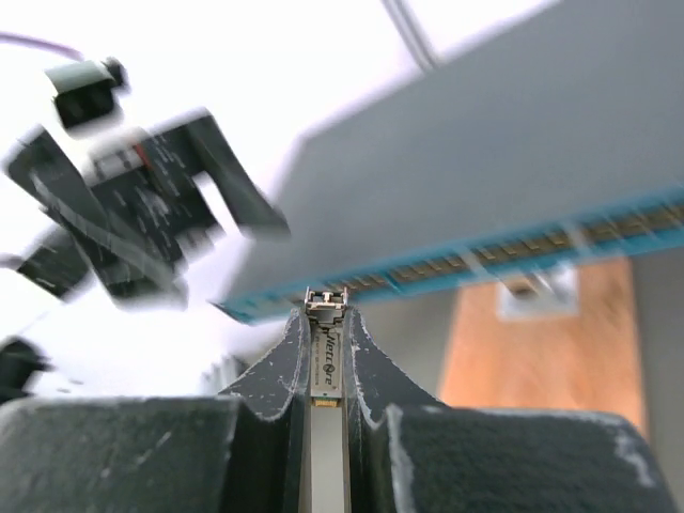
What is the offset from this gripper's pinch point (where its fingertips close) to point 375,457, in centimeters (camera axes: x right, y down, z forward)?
(0.7, 0.2, -10.3)

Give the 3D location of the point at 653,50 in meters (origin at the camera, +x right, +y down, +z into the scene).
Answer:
(0.211, -0.142, 0.280)

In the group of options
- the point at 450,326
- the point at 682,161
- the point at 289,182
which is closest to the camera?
the point at 682,161

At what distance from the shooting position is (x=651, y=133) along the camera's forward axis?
23.9 centimetres

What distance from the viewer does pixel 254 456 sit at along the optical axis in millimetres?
33

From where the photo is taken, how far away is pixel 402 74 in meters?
0.844

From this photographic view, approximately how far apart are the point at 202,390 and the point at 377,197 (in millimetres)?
722

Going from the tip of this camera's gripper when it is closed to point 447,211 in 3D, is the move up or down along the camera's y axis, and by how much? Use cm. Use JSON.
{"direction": "up", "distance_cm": 5.7}

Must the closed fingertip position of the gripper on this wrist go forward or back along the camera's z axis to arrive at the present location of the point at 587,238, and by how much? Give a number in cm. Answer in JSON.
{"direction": "forward", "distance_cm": 9.1}

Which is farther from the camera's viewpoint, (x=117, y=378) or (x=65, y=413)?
(x=117, y=378)

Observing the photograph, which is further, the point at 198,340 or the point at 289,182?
the point at 198,340

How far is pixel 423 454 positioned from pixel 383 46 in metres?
0.893

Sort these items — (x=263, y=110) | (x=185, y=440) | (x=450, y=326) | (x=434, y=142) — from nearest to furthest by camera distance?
(x=185, y=440) < (x=434, y=142) < (x=450, y=326) < (x=263, y=110)

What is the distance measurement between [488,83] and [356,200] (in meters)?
0.167

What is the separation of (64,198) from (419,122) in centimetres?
32.7

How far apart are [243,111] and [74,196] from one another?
0.568m

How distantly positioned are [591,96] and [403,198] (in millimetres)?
154

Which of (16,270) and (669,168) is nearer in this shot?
(669,168)

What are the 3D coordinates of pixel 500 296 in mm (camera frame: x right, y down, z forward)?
(231, 53, 607)

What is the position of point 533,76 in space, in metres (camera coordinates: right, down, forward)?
(0.164, -0.157, 0.355)

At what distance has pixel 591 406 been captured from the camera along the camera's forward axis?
0.440m

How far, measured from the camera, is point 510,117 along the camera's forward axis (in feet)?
1.108

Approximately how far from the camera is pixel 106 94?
0.948 ft

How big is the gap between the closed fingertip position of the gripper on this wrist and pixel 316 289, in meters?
0.221

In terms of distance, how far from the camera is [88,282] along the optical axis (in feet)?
1.305

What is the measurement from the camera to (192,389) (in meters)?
0.960

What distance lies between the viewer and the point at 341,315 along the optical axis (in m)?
0.137
